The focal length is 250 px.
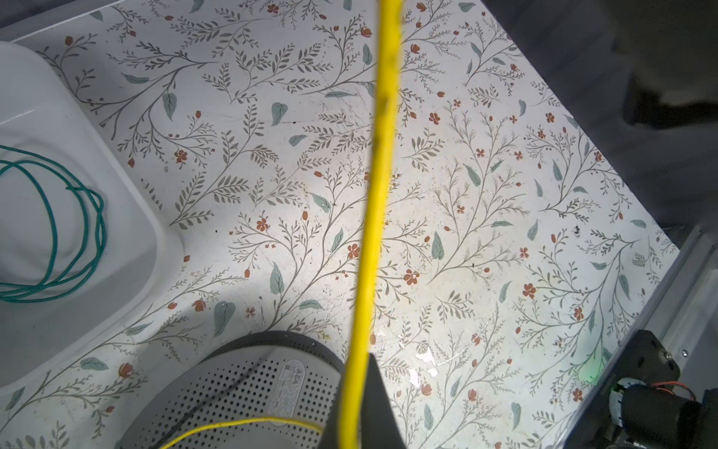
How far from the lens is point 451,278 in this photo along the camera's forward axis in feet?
1.027

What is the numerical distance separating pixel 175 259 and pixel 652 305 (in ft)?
2.010

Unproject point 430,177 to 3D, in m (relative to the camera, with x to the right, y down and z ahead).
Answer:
(0.094, -0.059, 0.334)

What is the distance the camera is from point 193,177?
0.277 m

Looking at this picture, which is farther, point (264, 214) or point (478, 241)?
point (478, 241)

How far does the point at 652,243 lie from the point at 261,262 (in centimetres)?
56.8

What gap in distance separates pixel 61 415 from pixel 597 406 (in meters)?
0.565

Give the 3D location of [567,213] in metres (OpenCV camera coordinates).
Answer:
(0.301, -0.016, 0.365)

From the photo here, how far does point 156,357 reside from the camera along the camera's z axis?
0.787 feet

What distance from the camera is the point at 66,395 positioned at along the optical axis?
0.222m

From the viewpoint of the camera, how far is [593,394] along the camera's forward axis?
0.320 meters

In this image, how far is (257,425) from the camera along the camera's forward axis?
0.628ft

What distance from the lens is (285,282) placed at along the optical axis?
275 millimetres

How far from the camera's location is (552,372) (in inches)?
12.40

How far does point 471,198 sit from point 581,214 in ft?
0.588

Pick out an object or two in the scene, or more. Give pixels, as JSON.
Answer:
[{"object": "coiled cable", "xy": [100, 222]}, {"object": "loose cable", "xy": [380, 155]}]

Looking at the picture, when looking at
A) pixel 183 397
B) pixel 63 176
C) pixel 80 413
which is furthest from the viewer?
pixel 63 176

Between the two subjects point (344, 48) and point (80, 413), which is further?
point (344, 48)
